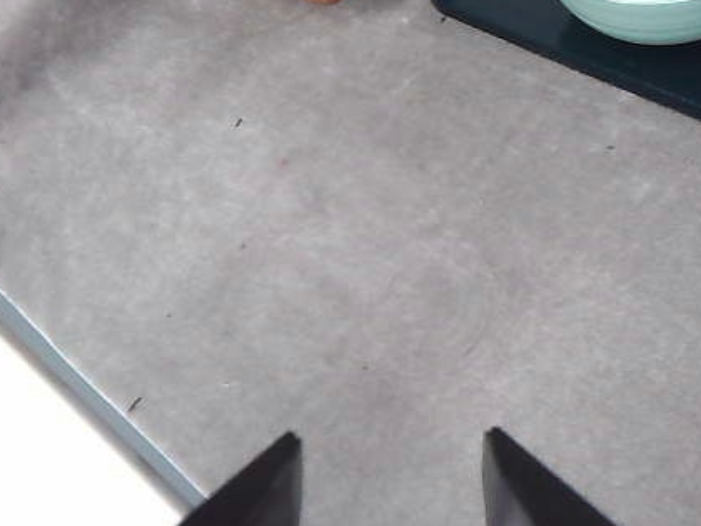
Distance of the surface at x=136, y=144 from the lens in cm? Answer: 43.9 centimeters.
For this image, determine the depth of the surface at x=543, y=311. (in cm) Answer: 30.6 centimeters.
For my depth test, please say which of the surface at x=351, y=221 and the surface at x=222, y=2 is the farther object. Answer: The surface at x=222, y=2.
